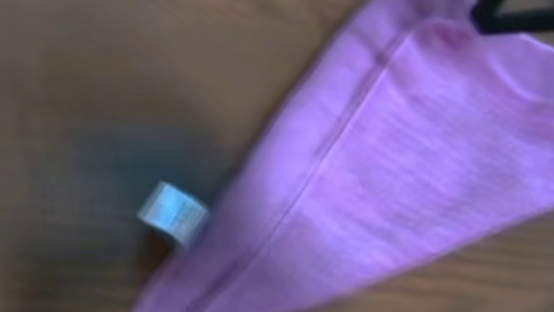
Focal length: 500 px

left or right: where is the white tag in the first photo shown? left
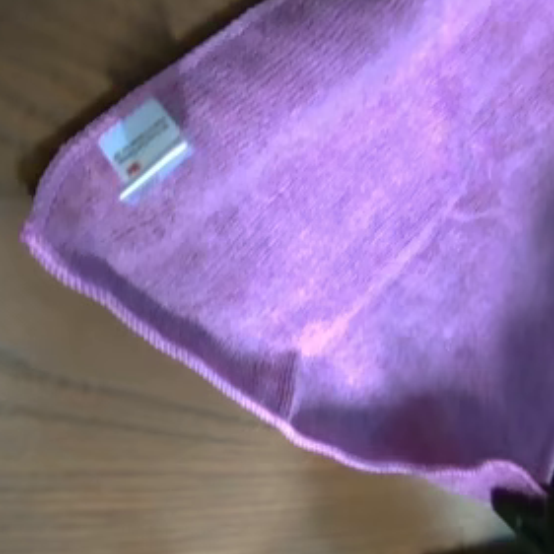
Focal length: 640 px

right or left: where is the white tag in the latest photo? left
